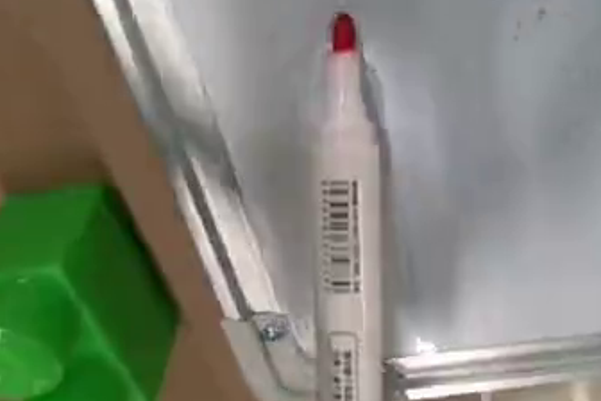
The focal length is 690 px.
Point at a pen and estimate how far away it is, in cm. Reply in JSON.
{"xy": [349, 358], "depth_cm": 12.8}
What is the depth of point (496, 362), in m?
0.20
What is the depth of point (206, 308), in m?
0.23
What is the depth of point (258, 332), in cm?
19.5
